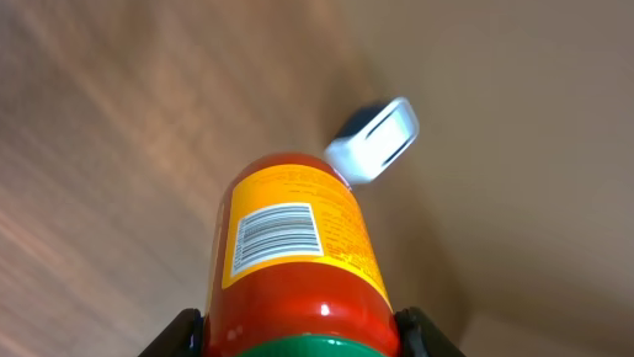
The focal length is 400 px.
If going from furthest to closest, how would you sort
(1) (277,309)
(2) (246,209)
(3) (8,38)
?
(3) (8,38) → (2) (246,209) → (1) (277,309)

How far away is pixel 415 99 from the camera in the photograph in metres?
0.69

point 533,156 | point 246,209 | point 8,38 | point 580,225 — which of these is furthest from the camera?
point 580,225

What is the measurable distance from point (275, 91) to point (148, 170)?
21.6 cm

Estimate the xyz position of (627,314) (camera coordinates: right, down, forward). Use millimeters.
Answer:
(595, 261, 774)

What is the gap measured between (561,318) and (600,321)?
0.260ft

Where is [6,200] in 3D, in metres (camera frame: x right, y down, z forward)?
(-0.293, 0.020, 0.362)

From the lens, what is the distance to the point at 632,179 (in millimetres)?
570

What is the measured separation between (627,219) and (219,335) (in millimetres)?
737

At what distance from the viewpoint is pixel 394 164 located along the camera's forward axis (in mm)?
796

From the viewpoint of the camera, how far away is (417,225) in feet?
2.86

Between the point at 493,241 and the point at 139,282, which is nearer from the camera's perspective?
the point at 139,282

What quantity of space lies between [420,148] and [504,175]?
155 mm

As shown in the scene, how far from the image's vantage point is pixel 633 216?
61.2 cm

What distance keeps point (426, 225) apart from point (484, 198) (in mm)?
161

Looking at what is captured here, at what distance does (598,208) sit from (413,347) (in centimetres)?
70.7

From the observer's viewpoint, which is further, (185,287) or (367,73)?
(367,73)

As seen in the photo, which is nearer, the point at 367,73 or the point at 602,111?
the point at 602,111

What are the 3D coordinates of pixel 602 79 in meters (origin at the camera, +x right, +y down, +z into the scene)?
(0.348, -0.121, 0.499)

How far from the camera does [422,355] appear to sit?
6.9 cm

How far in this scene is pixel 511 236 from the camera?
31.68 inches

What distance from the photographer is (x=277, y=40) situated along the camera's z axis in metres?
0.58

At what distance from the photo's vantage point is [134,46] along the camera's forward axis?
438 millimetres
